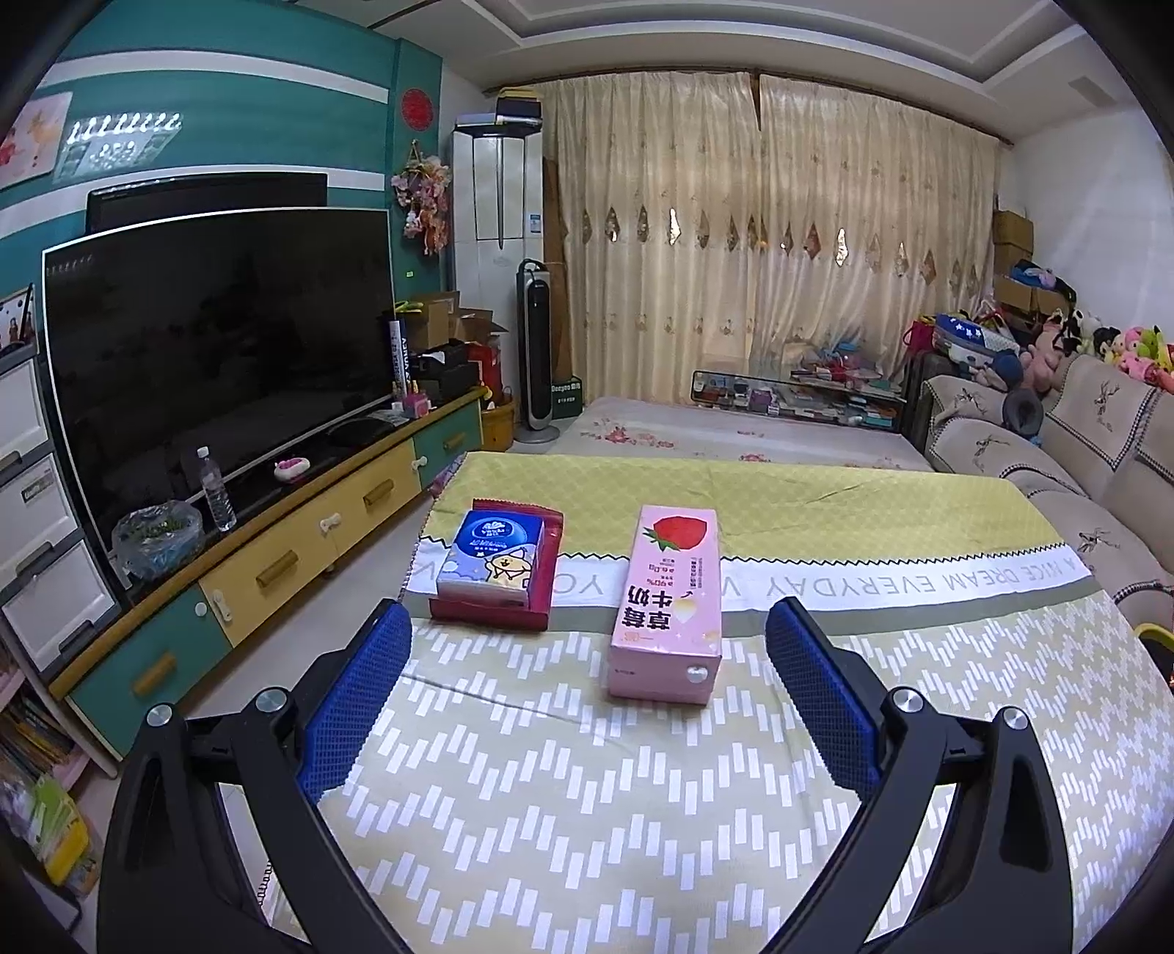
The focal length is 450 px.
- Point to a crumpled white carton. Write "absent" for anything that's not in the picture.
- absent
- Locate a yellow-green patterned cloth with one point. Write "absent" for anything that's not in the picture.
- (660, 807)
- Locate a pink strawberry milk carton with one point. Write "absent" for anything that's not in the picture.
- (668, 606)
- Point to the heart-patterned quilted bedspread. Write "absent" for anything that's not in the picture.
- absent
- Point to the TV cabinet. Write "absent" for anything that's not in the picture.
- (293, 542)
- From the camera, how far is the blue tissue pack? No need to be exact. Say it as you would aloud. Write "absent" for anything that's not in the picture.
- Two hundred fifty-five millimetres
